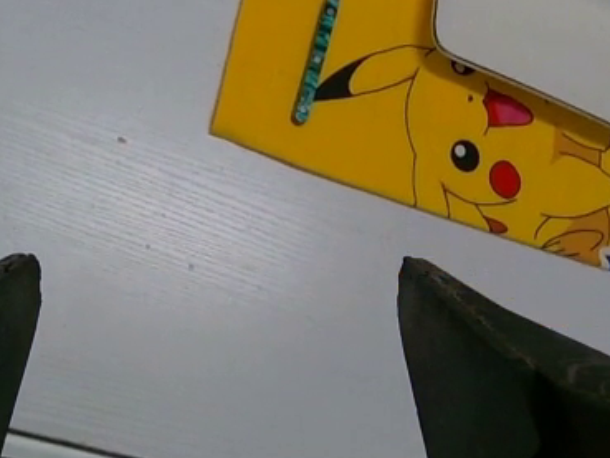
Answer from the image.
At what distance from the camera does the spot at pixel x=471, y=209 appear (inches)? 22.5
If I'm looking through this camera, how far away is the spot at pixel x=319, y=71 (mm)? 534
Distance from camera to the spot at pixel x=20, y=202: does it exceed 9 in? yes
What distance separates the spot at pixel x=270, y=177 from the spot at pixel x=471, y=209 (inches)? 7.2
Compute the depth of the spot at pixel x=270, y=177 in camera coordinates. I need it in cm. 50.3
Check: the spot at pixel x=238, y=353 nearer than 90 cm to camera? yes
